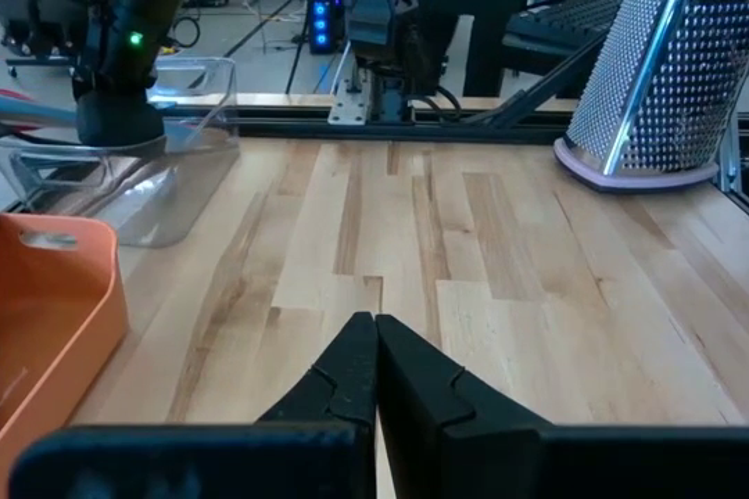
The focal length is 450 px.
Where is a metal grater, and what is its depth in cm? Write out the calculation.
Pixel: (663, 96)
Endpoints: (598, 58), (733, 116)
Apparent size = sqrt((733 - 598)^2 + (116 - 58)^2) = 147 px
Physical size: about 15.3 cm
Depth = focal length * physical size / apparent size = 450 * 15.3 / 147 = 46.8 cm
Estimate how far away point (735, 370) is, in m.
0.30
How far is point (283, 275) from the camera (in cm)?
38.6
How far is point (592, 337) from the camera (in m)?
0.32
